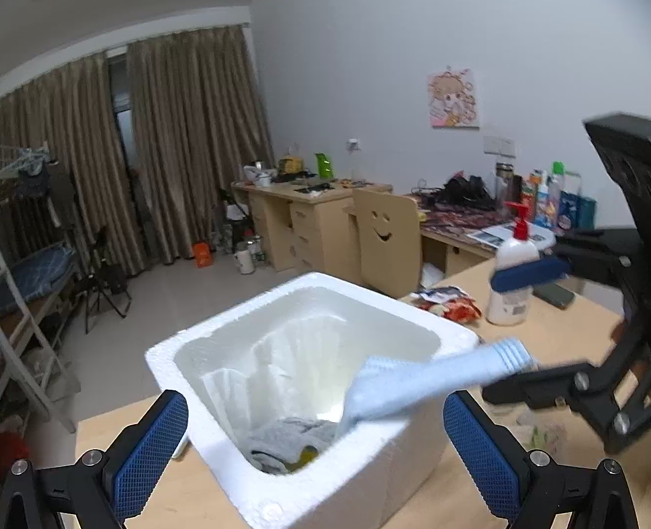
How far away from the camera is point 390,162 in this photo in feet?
5.812

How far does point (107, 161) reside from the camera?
2.480 m

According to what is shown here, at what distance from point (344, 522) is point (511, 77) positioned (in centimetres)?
145.4

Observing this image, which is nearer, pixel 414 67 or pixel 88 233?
pixel 414 67

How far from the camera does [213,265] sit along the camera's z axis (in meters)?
2.900

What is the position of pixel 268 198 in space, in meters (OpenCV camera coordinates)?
(-0.438, -0.518, 2.321)

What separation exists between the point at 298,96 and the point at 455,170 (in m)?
1.743

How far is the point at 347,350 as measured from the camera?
10.61 inches

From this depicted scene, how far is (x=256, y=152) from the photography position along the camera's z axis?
327.5cm

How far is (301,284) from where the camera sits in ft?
0.908

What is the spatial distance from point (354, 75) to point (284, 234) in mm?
1355

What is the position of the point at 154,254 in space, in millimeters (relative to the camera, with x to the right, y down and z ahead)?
(-1992, -169, 3174)

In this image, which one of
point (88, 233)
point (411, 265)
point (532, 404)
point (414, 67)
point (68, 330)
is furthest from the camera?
point (88, 233)

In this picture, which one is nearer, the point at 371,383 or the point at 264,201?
the point at 371,383

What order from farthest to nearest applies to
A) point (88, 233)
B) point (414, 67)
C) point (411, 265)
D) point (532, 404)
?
1. point (88, 233)
2. point (414, 67)
3. point (411, 265)
4. point (532, 404)

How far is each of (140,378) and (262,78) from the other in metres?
3.195

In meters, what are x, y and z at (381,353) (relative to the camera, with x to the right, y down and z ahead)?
(0.046, 0.071, 0.237)

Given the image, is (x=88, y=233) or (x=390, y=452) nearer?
(x=390, y=452)

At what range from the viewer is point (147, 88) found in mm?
2450

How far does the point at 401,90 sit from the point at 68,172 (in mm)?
3156

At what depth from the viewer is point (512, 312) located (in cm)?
41.8

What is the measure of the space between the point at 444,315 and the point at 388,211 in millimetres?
641

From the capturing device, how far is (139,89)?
240.5cm
